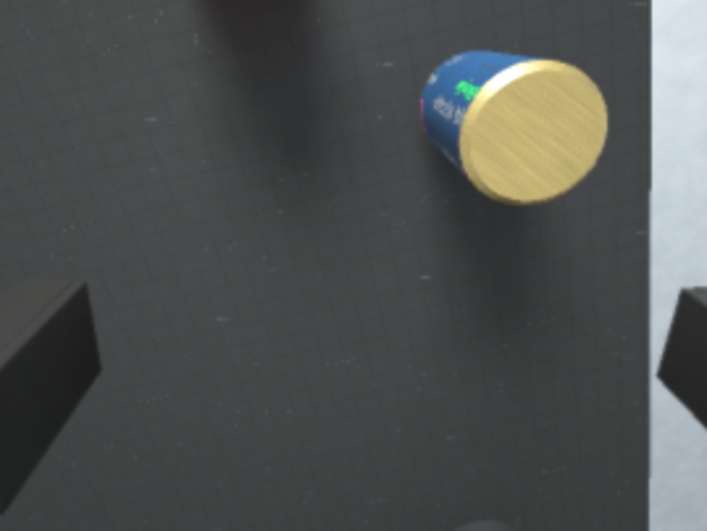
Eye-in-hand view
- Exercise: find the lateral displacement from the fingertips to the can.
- Something like 83mm to the right.
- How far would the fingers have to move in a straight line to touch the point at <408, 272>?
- 306mm from the fingertips.
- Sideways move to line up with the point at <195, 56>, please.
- 101mm to the left or so.
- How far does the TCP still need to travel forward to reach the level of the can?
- 160mm or so.
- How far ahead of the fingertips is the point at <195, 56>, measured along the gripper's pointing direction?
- 266mm along the approach axis.
